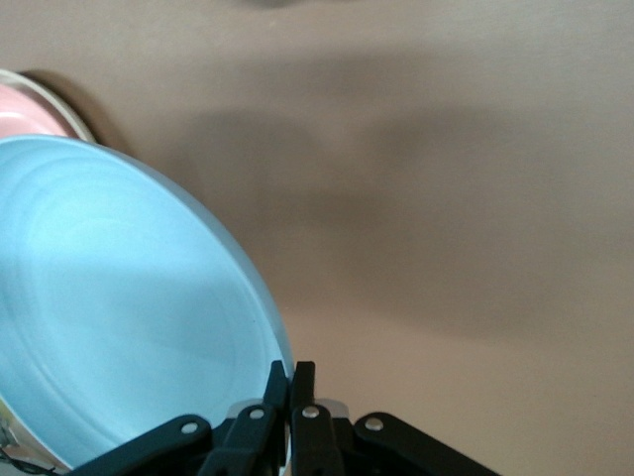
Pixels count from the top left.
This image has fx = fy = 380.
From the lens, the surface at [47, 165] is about 0.160 m away.
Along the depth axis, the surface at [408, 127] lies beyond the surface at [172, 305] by 0.099 m.
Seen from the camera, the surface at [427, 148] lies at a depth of 0.301 m.
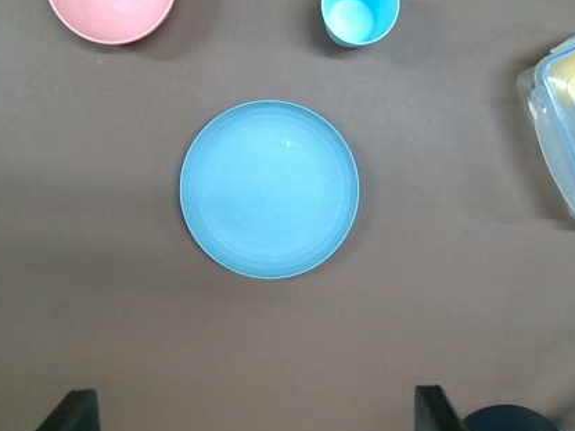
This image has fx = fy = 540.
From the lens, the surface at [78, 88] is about 0.604 m away.
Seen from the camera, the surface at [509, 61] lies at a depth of 0.602 m.
